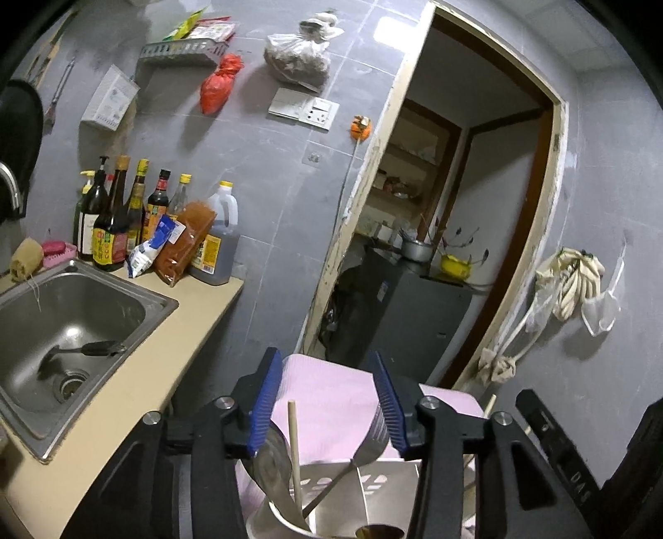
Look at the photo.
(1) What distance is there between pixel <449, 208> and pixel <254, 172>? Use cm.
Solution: 159.0 centimetres.
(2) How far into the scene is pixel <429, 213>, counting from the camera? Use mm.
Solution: 1837 millimetres.
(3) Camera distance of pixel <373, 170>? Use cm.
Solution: 62.9 centimetres.
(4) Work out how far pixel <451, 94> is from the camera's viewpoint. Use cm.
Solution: 137.8 centimetres.
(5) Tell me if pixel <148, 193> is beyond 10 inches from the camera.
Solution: Yep.
